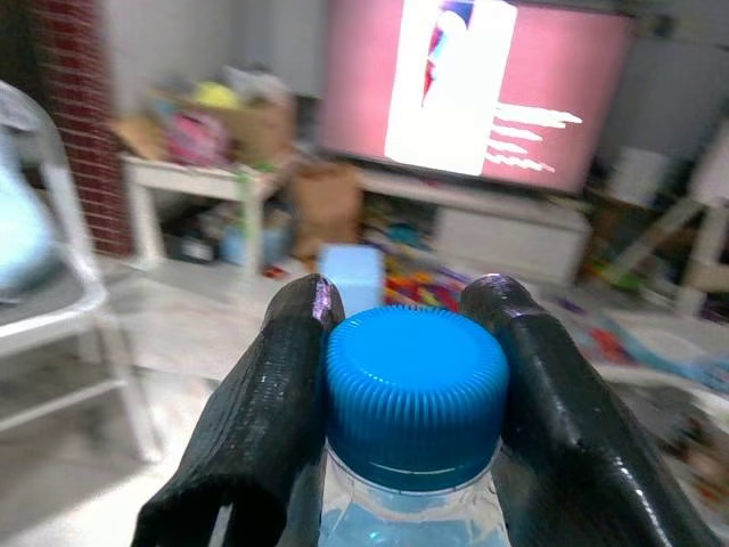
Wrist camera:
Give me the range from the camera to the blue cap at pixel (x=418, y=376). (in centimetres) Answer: 6.5cm or so.
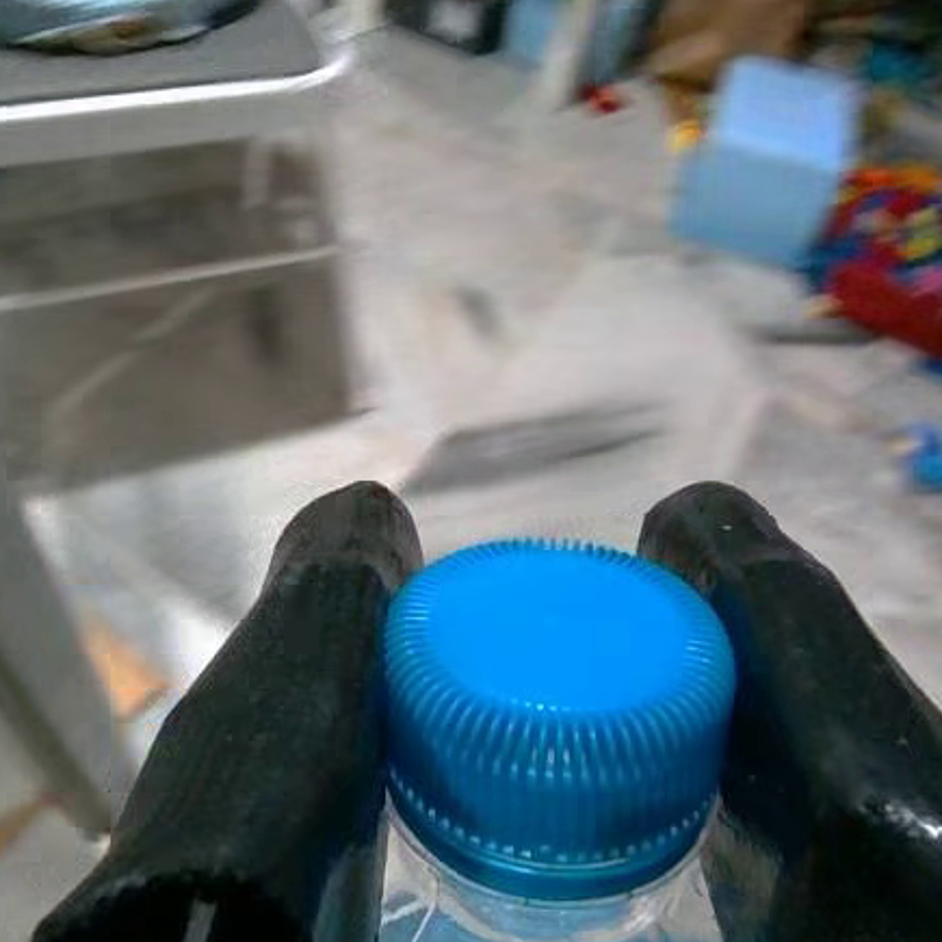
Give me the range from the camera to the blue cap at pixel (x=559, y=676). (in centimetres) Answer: 6.6cm or so.
